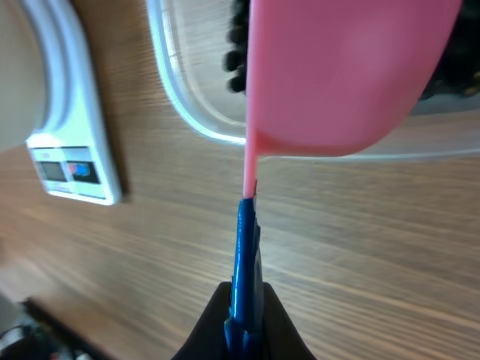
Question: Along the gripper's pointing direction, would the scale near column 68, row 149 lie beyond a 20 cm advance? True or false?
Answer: true

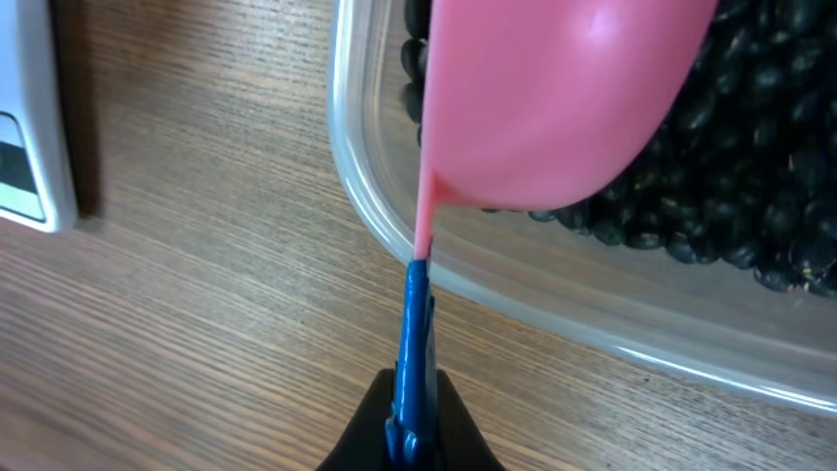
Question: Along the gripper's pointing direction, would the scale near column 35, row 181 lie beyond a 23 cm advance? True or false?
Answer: false

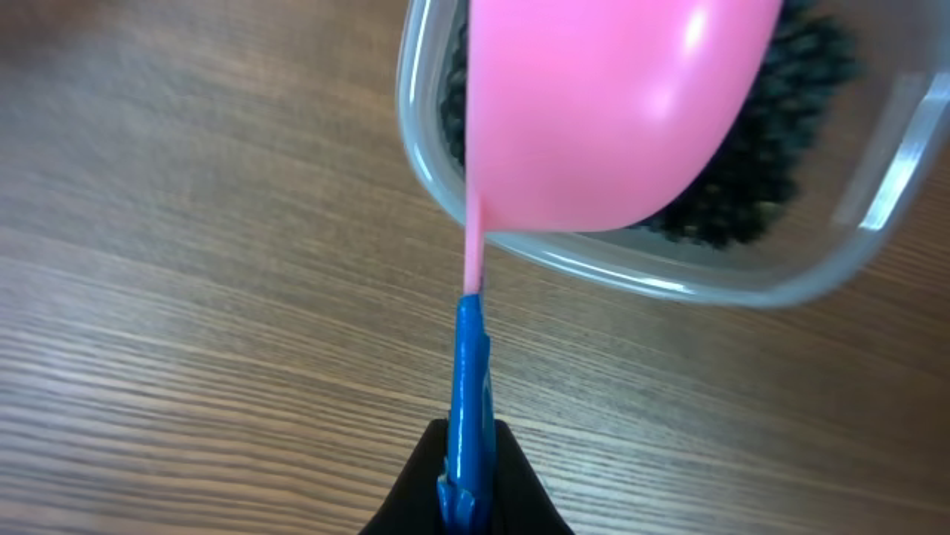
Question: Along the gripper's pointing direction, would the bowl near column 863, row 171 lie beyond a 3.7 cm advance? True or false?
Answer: true

